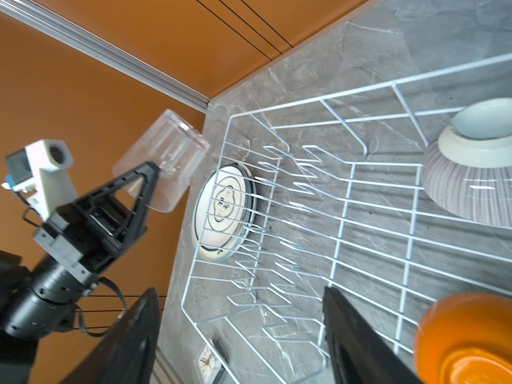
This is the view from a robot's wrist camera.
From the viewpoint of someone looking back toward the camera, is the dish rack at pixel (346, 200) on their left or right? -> left
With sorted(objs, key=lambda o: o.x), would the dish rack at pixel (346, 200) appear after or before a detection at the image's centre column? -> after
